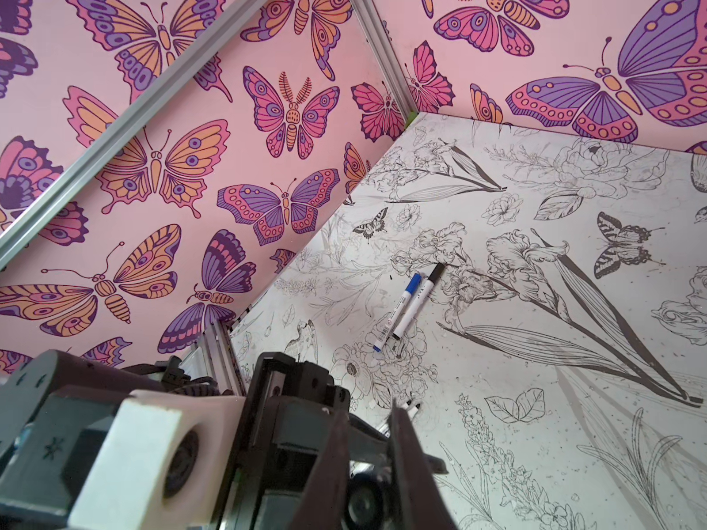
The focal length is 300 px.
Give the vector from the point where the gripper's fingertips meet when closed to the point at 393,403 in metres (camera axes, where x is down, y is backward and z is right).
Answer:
(0.136, -0.332, 0.054)

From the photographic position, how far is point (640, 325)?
316 mm

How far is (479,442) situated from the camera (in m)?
0.349

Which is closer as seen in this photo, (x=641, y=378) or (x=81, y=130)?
(x=641, y=378)

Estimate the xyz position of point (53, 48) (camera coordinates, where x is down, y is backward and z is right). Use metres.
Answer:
(-0.305, -0.463, -0.448)

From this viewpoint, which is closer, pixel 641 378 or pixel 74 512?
pixel 74 512

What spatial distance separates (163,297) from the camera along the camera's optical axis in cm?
69.5

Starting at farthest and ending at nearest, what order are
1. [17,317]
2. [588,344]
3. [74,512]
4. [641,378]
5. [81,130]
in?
[17,317], [81,130], [588,344], [641,378], [74,512]

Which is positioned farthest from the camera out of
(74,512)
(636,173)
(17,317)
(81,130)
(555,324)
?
(17,317)

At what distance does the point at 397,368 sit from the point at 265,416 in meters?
0.321

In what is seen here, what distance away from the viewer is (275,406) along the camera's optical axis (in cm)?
15.8

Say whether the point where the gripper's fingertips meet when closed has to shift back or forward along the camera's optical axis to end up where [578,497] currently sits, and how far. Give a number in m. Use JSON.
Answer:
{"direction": "forward", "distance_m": 0.188}

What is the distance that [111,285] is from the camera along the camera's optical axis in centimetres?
63.3

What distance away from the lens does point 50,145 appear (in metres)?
0.506

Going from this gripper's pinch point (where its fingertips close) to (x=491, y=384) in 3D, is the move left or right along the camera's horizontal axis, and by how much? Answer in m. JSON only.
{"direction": "right", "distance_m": 0.171}

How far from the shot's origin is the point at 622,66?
0.371 m

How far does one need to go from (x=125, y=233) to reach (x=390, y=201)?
1.745 feet

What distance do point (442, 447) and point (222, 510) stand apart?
0.985 ft

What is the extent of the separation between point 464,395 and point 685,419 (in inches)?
8.02

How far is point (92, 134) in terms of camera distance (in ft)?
1.712

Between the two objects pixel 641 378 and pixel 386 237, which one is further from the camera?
pixel 386 237

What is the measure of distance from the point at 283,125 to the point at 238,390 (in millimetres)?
529

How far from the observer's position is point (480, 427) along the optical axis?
1.165 ft

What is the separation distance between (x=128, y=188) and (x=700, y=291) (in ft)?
2.800

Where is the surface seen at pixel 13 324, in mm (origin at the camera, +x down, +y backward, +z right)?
(101, -582, -620)

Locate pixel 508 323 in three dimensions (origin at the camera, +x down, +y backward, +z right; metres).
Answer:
(0.073, -0.393, 0.210)

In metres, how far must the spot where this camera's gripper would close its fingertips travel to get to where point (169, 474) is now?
0.060
